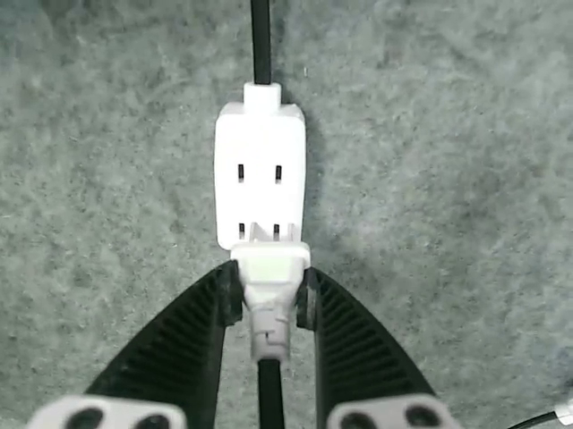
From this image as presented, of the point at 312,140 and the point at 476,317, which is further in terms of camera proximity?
the point at 476,317

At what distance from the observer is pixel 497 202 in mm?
149

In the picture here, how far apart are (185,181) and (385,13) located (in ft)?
0.293

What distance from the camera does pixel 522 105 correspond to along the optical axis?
13.2cm

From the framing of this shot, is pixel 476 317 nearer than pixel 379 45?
No

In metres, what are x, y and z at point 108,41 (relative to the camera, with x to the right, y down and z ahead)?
(-0.060, -0.056, 0.132)

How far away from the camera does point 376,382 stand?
85 millimetres

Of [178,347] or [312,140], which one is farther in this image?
[312,140]

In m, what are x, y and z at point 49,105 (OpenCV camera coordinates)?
(-0.086, -0.039, 0.142)

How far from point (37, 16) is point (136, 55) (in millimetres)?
33

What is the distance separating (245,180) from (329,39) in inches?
2.04

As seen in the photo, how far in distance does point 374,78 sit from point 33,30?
0.368 feet

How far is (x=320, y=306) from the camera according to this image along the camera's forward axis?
11.2cm

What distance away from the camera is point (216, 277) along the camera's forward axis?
0.119m

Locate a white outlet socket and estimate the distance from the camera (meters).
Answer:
[260, 174], 0.124 meters

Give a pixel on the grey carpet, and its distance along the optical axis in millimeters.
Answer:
(448, 178), 146 millimeters

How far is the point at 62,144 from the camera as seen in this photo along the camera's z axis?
14.9cm

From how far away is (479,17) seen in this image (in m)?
0.122

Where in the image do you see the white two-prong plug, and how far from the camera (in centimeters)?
[271,271], 12.4 centimeters

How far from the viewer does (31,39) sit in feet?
0.434
